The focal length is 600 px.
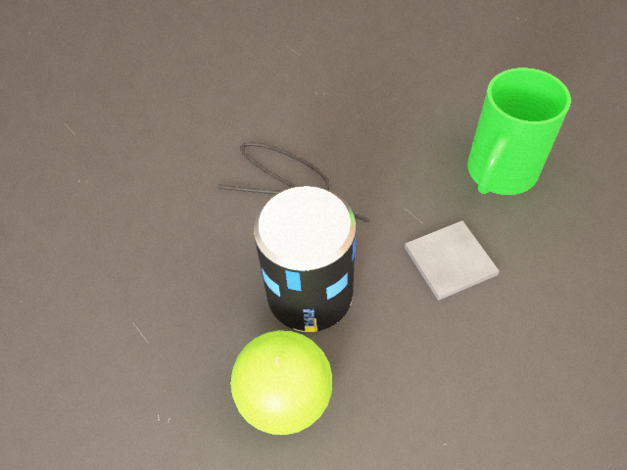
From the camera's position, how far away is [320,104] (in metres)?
0.65

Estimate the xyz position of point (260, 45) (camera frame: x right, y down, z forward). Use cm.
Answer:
(-6.4, -22.5, 71.0)

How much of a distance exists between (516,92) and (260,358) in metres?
0.34

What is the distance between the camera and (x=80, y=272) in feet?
1.77

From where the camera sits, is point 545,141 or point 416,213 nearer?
point 545,141

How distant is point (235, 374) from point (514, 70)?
354 millimetres

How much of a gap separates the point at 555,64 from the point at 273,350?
0.48 metres

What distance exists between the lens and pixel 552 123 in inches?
19.67

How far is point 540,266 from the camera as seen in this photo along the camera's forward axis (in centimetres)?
52.9

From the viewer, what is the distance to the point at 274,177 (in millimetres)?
592

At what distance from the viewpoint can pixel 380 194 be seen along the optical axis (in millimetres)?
580

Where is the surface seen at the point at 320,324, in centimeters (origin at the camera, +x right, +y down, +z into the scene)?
(0.6, 7.3, 48.7)

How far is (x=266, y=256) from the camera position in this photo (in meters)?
0.42

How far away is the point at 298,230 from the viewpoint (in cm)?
42.6

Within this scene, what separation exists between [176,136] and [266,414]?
0.34 meters

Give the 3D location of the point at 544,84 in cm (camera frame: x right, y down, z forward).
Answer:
(20.4, -13.3, 53.6)

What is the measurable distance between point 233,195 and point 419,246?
186 mm

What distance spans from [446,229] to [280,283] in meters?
0.18

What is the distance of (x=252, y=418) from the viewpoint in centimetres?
41.8
